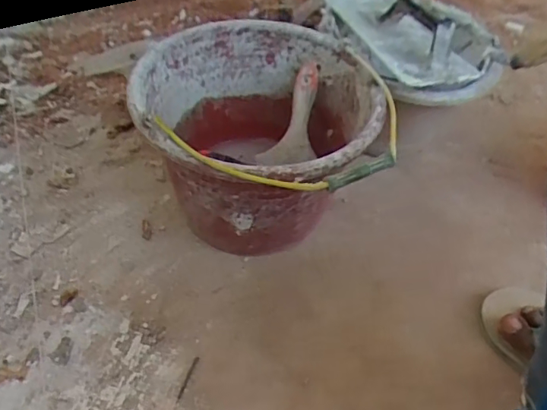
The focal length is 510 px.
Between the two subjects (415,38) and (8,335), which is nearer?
(8,335)

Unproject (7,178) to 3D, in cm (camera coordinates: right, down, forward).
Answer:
(-38.1, -3.9, 72.8)

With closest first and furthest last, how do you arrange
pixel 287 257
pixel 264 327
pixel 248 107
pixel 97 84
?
pixel 264 327 < pixel 287 257 < pixel 248 107 < pixel 97 84

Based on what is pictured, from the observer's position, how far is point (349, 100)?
0.631m

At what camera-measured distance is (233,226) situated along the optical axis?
0.591m

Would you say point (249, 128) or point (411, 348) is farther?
point (249, 128)

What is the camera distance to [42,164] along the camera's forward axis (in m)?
0.756

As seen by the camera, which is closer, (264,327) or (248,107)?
(264,327)

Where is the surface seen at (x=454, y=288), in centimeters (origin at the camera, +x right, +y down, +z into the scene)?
(22.3, 10.2, 62.5)

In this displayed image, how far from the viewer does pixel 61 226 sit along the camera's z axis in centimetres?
66.8

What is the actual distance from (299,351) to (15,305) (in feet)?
1.070

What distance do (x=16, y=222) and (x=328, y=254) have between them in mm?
412

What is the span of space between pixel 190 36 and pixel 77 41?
1.536ft

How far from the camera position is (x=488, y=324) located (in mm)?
569

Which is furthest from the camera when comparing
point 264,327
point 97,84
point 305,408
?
point 97,84

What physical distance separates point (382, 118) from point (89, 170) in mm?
446

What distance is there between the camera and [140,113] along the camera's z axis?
522 mm

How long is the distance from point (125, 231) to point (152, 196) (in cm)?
7.4

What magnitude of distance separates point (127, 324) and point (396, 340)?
303 millimetres

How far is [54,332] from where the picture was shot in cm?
56.1

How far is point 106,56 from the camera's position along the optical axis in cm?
97.1

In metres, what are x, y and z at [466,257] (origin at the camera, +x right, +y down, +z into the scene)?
(0.250, 0.068, 0.660)

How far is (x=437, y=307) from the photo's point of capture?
60.4 cm
